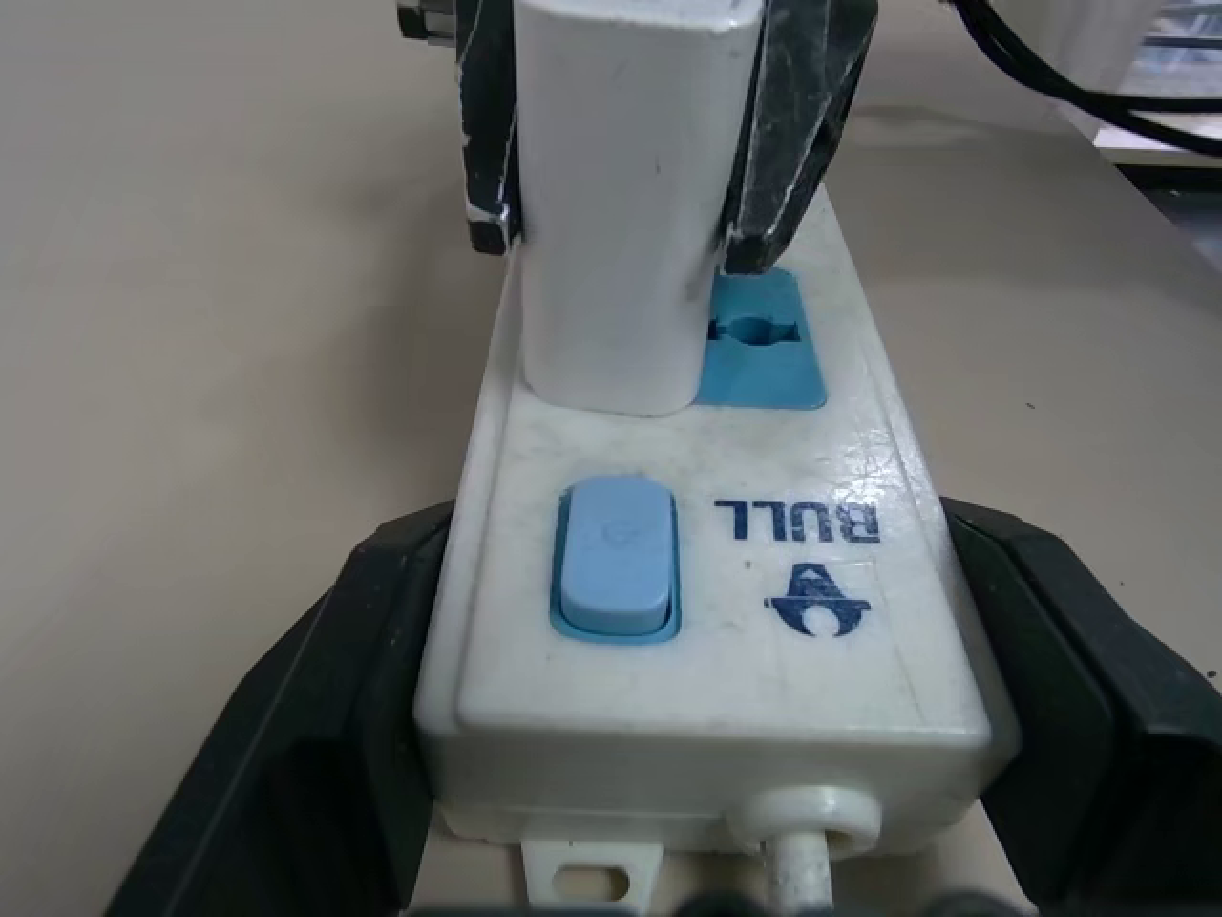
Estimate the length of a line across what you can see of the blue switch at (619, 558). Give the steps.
True size ≈ 1.2 cm
Edges: (558, 558), (674, 558)
Apparent size = 674 − 558 = 116 px
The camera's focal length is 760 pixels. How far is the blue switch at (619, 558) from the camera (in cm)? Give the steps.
Depth = focal length × true size ÷ apparent size = 760 × 1.2 ÷ 116 = 7.9 cm
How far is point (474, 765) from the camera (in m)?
0.073
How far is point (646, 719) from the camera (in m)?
0.069
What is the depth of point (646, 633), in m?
0.075
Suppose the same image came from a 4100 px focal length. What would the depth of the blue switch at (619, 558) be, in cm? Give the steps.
Depth = focal length × true size ÷ apparent size = 4100 × 1.2 ÷ 116 = 42.4 cm
